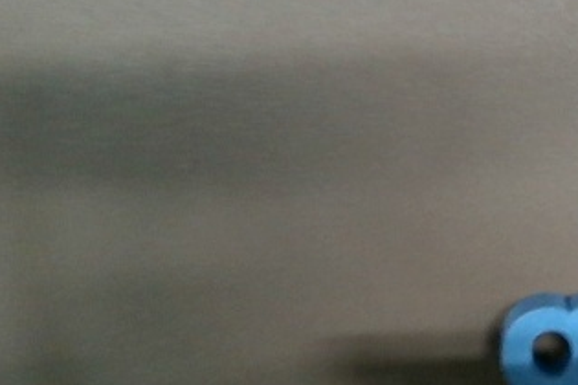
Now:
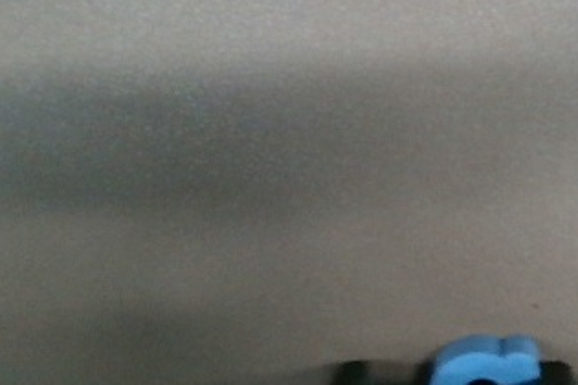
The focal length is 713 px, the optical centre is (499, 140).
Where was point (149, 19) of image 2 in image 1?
[245, 3]
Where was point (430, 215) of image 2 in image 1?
[495, 183]
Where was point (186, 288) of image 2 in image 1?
[272, 247]
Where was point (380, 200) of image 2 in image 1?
[450, 170]
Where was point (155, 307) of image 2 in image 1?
[243, 264]
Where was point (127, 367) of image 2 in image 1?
[216, 318]
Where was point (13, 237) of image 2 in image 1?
[116, 199]
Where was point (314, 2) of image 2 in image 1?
out of view
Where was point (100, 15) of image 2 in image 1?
out of view
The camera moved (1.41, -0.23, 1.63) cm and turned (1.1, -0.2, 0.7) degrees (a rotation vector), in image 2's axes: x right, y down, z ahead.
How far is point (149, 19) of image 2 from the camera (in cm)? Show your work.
Same point in image 1: (245, 3)
Lens distortion: small
Without the rotation = (245, 3) rotated by (-1.1, 0.2, -0.7) degrees = (247, 20)
Shift in x = 247 - 149 = 98 px
Pixels from centre = 247 - 499 = -252 px
Depth = (focal length * move right - pixels from centre * move ahead) / shift = (713 * 1.41 - (-252) * 1.63) / 98 = (1005.33 - (-410.76)) / 98 = 1416.09 / 98 = 14.4 cm
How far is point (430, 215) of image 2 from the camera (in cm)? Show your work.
Same point in image 1: (495, 183)
Lens distortion: small
Without the rotation = (495, 183) rotated by (-1.1, 0.2, -0.7) degrees = (498, 197)
Shift in x = 498 - 430 = 68 px
Pixels from centre = 498 - 499 = -1 px
Depth = (focal length * move right - pixels from centre * move ahead) / shift = (713 * 1.41 - (-1) * 1.63) / 68 = (1005.33 - (-1.63)) / 68 = 1006.96 / 68 = 14.8 cm
